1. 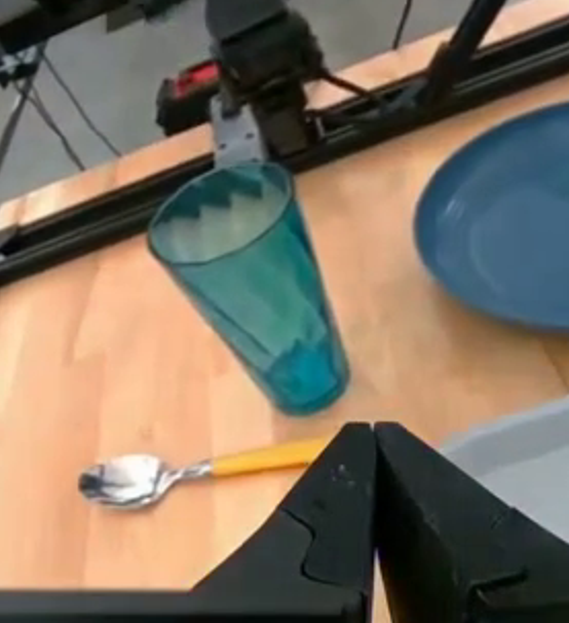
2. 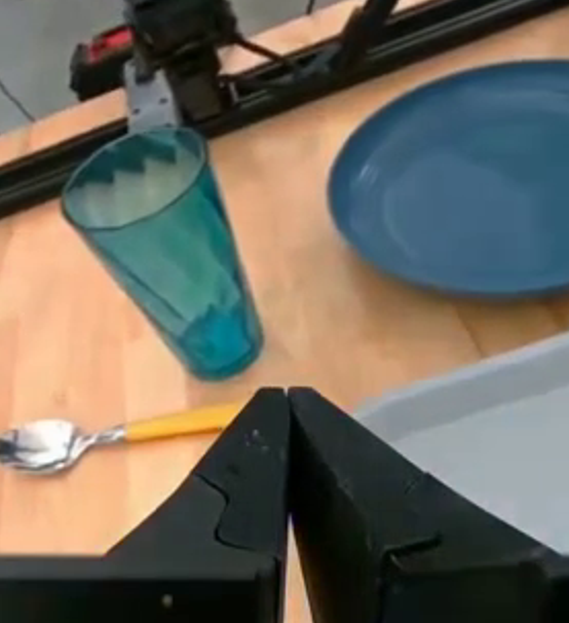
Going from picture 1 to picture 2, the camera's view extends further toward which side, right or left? right
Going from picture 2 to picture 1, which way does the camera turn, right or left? left
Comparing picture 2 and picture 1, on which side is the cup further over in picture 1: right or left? right
